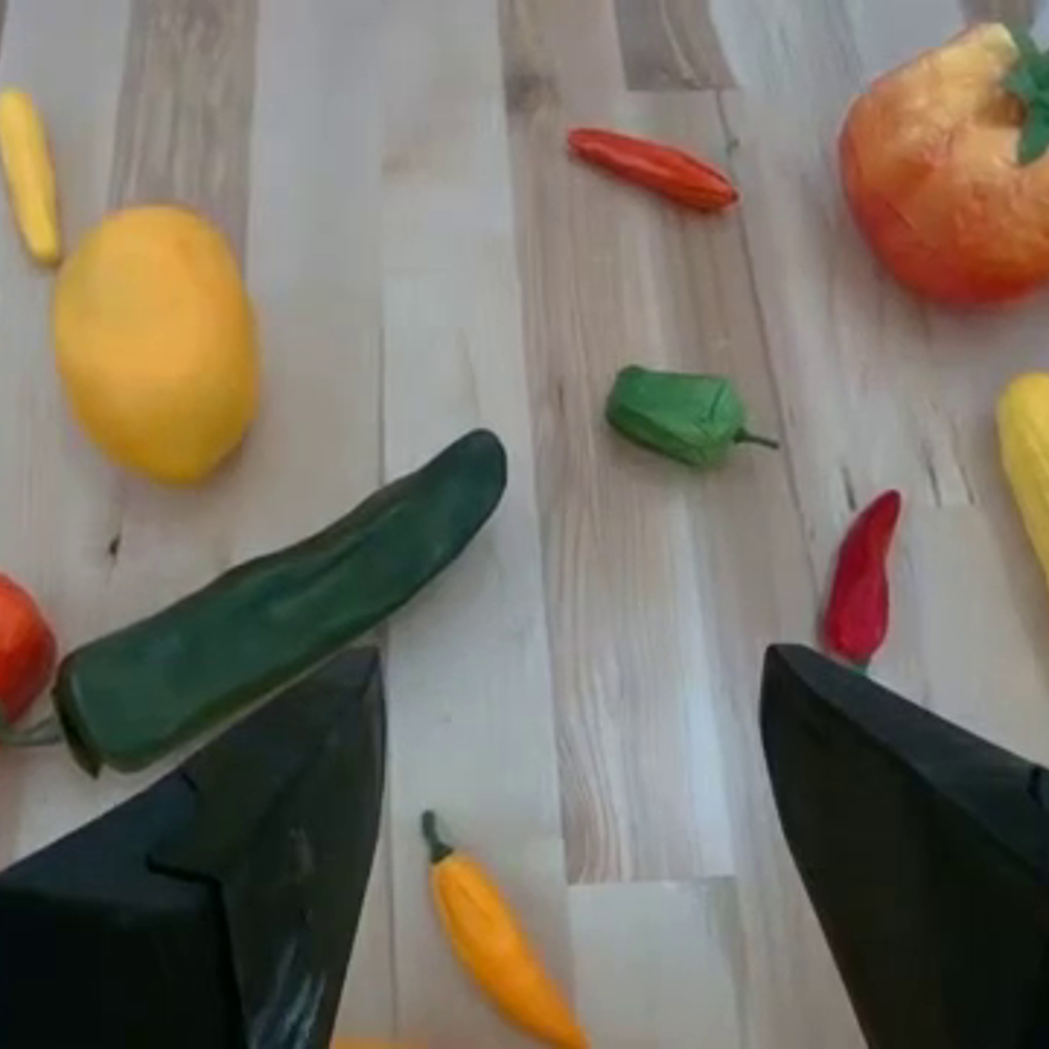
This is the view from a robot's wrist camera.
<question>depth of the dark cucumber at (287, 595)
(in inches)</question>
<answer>About 9.2 inches.</answer>
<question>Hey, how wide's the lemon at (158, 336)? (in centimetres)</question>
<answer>About 5.1 centimetres.</answer>
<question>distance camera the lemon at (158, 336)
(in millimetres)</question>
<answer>About 236 millimetres.</answer>
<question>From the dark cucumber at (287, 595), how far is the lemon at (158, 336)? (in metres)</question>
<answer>About 0.072 metres.</answer>
